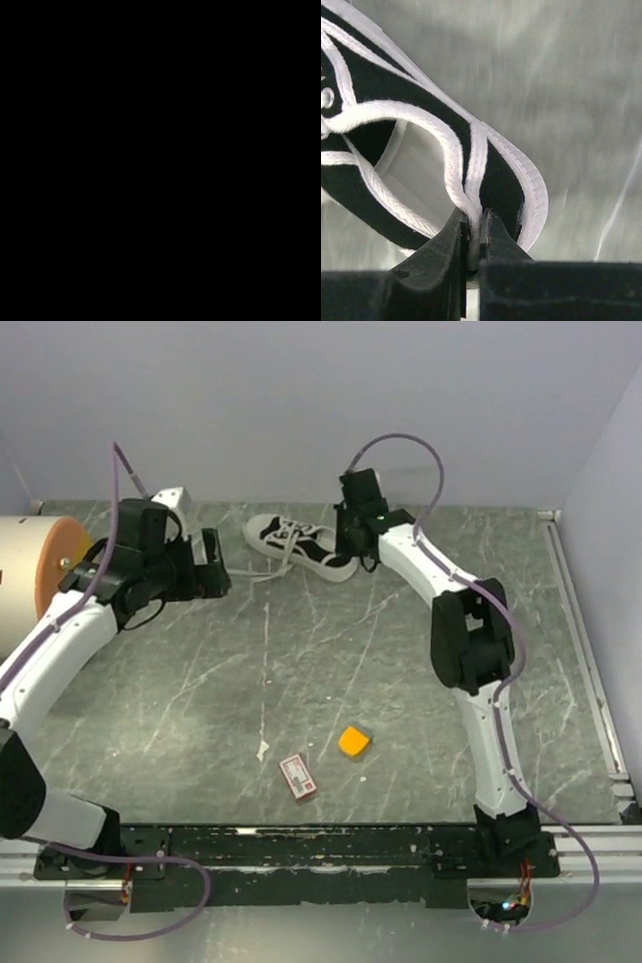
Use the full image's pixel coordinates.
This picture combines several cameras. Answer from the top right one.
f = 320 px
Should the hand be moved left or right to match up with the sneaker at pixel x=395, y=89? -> Left.
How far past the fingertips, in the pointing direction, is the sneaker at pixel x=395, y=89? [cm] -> About 4.2cm.
